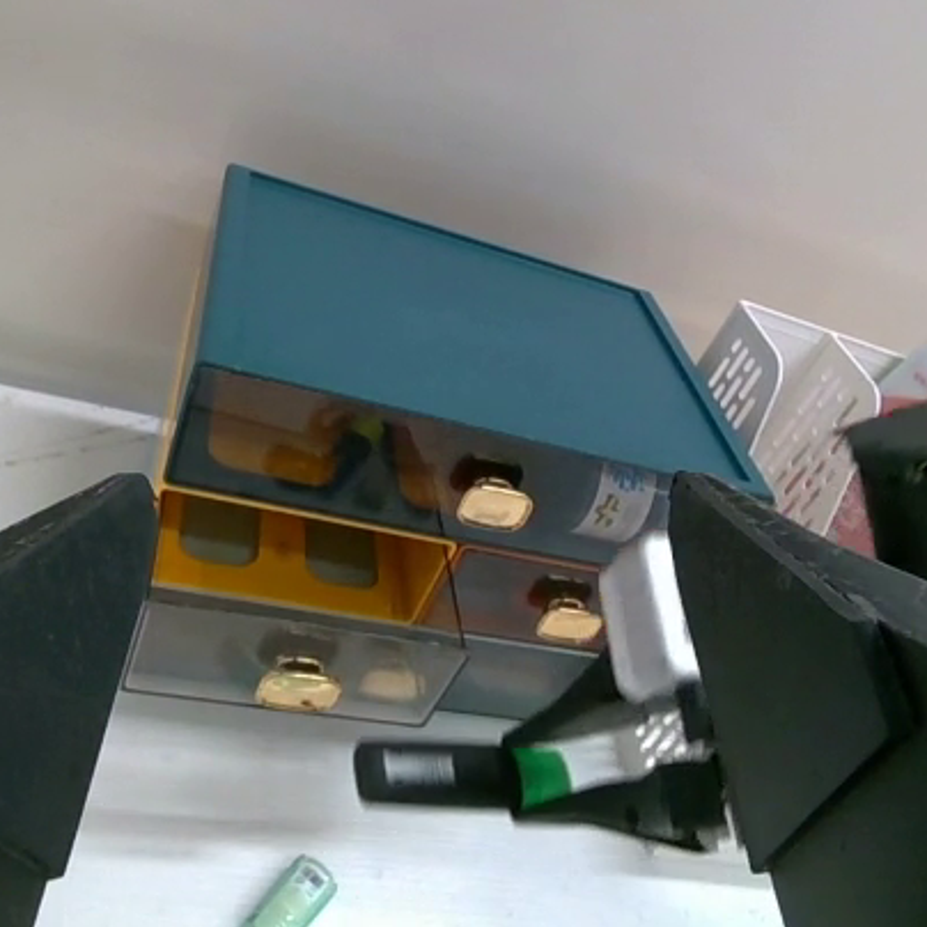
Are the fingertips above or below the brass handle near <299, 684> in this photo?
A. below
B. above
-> B
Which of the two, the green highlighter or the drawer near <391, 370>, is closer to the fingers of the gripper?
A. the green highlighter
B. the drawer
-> B
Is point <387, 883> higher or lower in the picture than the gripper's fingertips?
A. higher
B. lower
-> B
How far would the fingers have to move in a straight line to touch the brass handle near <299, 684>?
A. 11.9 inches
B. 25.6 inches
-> A
